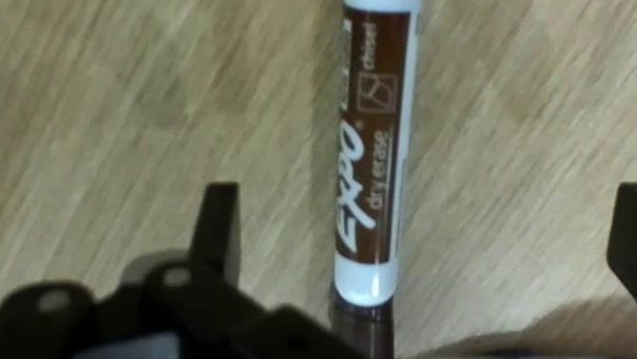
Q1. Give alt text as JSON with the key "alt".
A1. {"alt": "A brown Expo dry erase marker on a wood-grain surface, with dark gripper fingers at the edges"}

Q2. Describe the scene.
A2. A brown and white Expo dry erase marker lies on a light wood-grain surface, with its dark end toward the bottom of the photo. Black gripper fingers are visible at the left and right, open on either side of it. The picture is slightly blurry.

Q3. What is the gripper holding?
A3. Nothing

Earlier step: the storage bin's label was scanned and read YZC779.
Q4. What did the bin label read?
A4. YZC779

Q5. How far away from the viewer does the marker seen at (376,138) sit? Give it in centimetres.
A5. Estimated at 15.6 cm.

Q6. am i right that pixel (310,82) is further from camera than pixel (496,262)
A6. No

